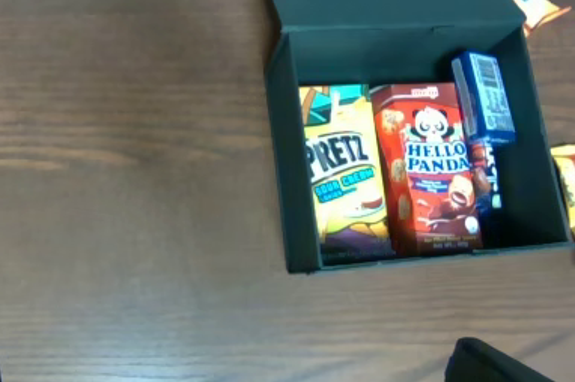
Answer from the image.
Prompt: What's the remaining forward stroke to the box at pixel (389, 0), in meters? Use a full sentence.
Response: Projected onto the approach axis, the distance from the fingertips to the box at pixel (389, 0) comes to 0.353 meters.

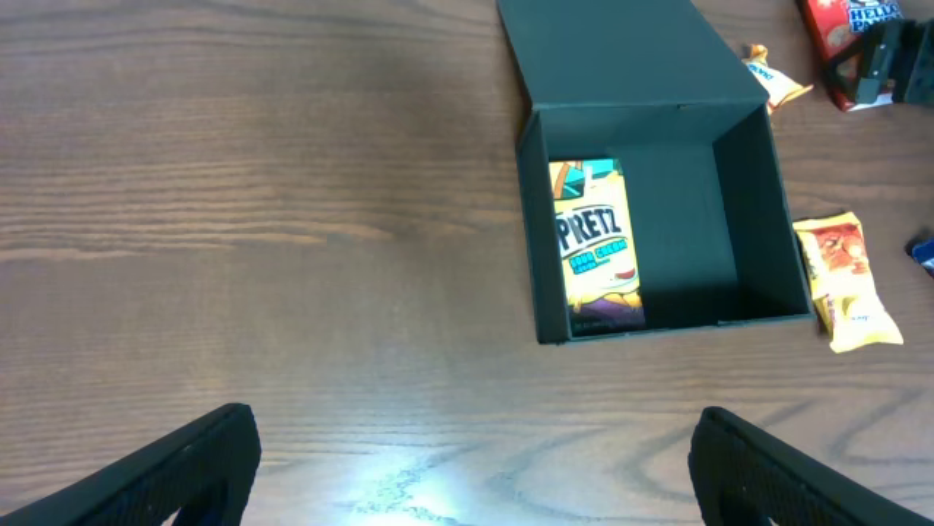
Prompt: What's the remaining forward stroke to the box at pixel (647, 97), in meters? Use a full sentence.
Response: Projected onto the approach axis, the distance from the fingertips to the box at pixel (647, 97) comes to 0.331 meters.

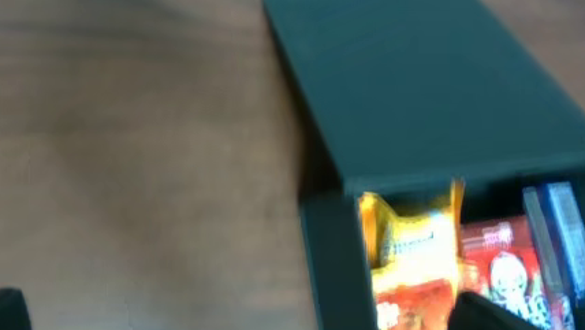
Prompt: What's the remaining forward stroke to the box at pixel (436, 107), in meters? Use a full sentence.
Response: Projected onto the approach axis, the distance from the fingertips to the box at pixel (436, 107) comes to 0.213 meters.

